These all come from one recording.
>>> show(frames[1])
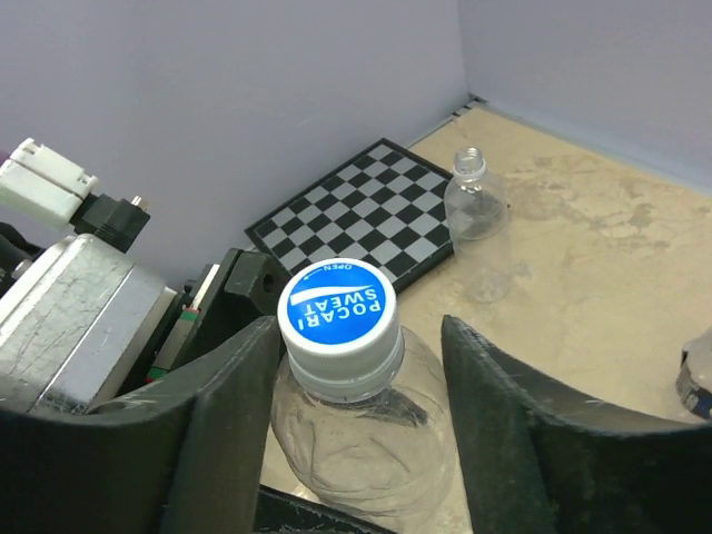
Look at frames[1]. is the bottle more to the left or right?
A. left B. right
B. right
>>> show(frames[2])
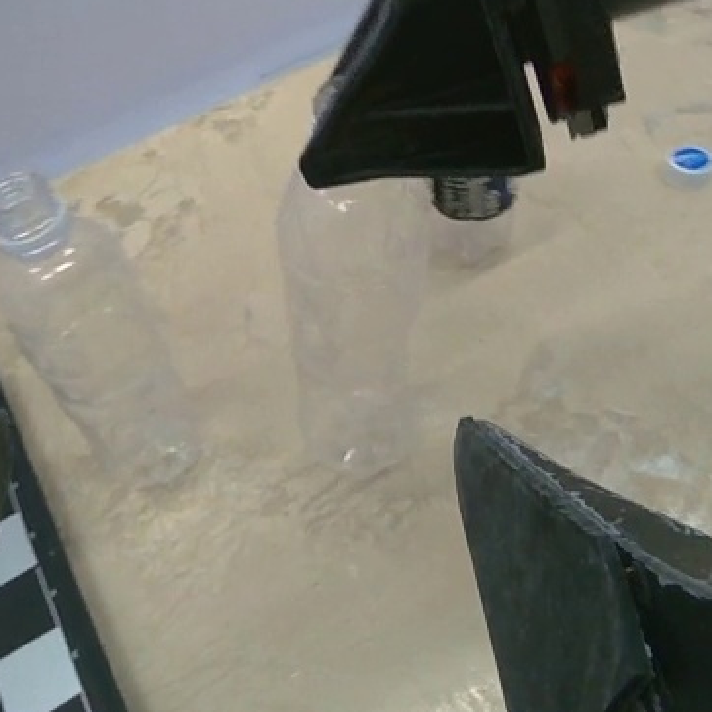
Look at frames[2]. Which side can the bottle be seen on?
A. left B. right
A. left
